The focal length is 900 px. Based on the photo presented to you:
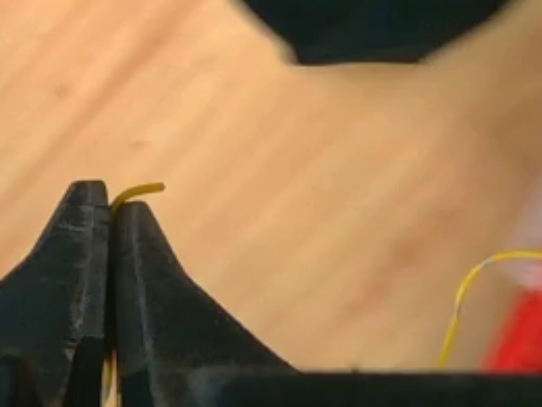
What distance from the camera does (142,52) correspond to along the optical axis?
403 mm

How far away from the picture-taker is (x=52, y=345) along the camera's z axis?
83 millimetres

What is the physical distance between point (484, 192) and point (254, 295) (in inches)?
3.90

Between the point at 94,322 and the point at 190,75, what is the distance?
30.9 centimetres

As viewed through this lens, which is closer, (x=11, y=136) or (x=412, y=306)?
(x=412, y=306)

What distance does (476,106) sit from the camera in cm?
34.7

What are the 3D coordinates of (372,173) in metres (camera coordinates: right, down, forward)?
(0.038, -0.012, 0.361)

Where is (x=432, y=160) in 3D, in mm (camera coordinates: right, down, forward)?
(59, -17, 353)

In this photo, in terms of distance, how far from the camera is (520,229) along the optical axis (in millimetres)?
340

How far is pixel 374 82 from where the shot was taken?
362 millimetres

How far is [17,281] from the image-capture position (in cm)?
10.1

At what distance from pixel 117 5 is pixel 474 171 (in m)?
0.177

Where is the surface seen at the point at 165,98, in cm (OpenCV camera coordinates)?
(-4.8, -4.7, 39.7)

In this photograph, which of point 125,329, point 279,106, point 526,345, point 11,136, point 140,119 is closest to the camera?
point 125,329

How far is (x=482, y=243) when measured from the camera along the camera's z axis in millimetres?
345

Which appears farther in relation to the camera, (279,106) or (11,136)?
(11,136)

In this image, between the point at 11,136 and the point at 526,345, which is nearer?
the point at 526,345

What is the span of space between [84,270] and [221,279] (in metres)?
0.278

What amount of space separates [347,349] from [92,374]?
289 mm

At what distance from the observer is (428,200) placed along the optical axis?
352 millimetres

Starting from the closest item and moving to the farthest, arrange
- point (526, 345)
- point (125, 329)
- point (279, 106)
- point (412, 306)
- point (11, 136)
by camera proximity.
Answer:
point (125, 329), point (526, 345), point (412, 306), point (279, 106), point (11, 136)

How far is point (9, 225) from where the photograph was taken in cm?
42.6

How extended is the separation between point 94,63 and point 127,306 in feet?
1.088
